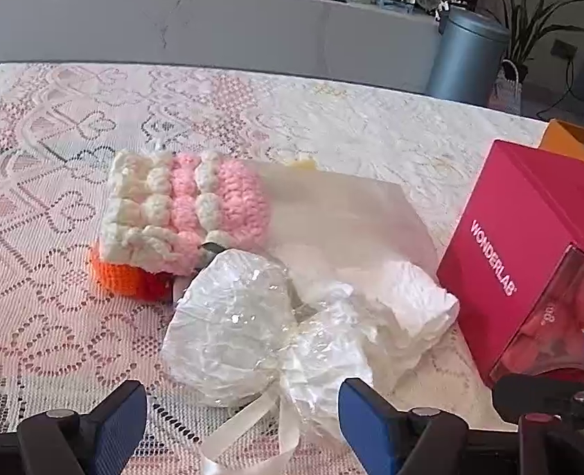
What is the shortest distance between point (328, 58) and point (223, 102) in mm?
1343

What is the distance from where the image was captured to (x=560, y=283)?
10.00 inches

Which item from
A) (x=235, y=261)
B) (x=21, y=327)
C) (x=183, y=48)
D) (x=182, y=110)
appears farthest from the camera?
(x=183, y=48)

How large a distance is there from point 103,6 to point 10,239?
145.8 centimetres

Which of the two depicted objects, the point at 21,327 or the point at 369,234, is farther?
the point at 369,234

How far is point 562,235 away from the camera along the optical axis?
248mm

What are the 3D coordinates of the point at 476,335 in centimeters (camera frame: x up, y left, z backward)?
(-6.2, -12.1, -31.6)

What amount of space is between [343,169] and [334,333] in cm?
27.1

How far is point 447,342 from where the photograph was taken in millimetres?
316

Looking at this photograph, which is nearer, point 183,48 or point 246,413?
point 246,413

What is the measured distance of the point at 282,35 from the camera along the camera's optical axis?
168.5 centimetres

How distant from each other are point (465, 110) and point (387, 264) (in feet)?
1.518

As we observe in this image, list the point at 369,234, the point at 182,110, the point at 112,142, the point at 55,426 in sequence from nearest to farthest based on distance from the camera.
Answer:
the point at 55,426
the point at 369,234
the point at 112,142
the point at 182,110

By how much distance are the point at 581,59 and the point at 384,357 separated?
263.3 centimetres

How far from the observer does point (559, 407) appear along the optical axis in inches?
5.56

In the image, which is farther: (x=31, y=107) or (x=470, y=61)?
(x=470, y=61)

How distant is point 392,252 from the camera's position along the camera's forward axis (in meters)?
0.330

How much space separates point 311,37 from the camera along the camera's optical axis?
1705 millimetres

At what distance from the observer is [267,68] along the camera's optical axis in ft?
5.745

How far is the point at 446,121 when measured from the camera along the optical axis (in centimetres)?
64.2

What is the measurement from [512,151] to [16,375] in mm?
318

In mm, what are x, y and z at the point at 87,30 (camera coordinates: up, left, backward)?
(698, 659, -1520)

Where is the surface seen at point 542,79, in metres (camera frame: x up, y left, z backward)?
(0.787, -1.249, -2.260)
